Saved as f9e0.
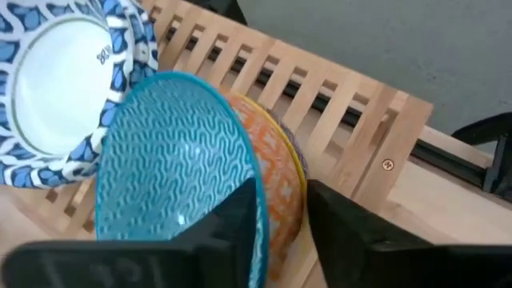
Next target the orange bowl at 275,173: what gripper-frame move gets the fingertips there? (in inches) left by 0.2 inches, up by 0.4 inches and back by 0.1 inches
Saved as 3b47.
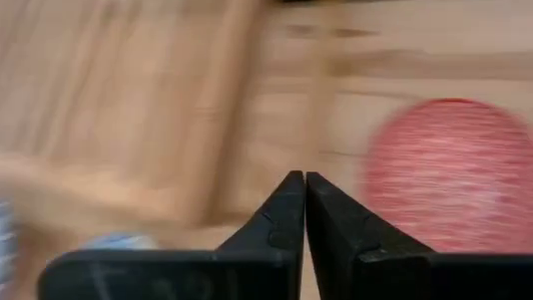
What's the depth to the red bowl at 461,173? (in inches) 10.8 inches
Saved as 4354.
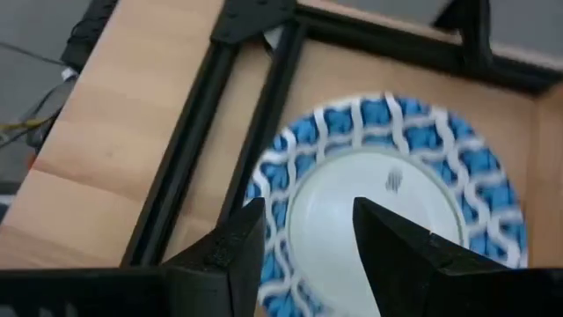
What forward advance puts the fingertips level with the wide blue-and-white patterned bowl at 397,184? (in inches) 4.4 inches
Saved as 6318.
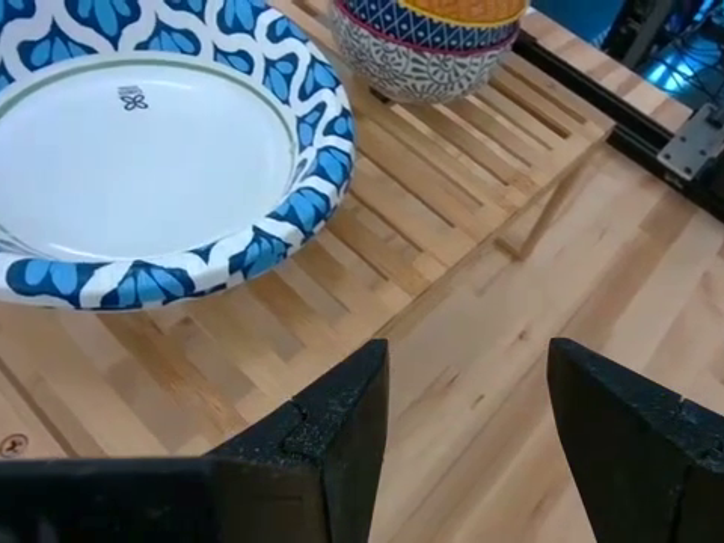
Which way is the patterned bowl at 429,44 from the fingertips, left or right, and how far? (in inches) left by 0.3 inches
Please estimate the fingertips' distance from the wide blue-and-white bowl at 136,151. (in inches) 8.2 inches
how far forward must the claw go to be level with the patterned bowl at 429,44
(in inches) 7.2 inches
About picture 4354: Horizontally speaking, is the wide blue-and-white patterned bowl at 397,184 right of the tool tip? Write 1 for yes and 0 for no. 1
